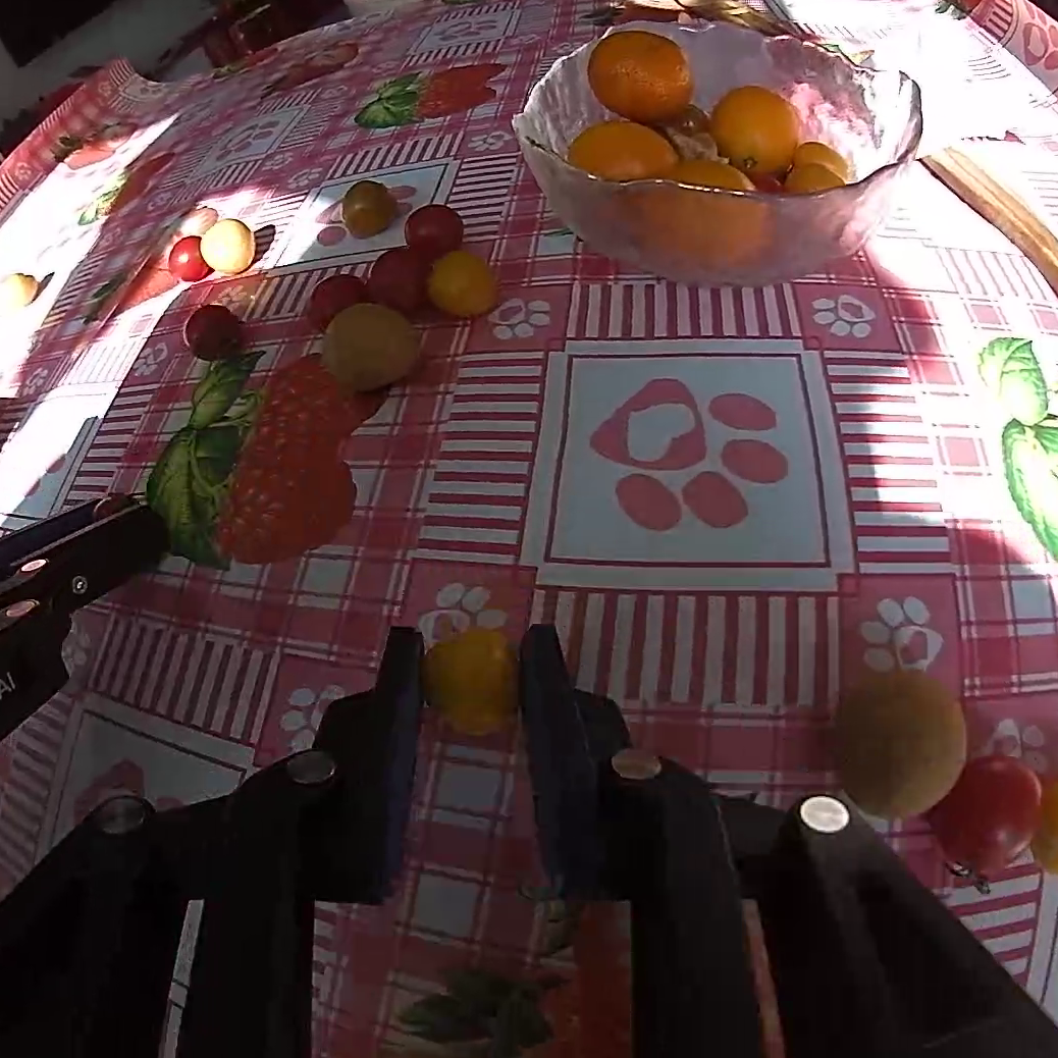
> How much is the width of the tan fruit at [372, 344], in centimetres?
I'd put it at 2.5 centimetres.
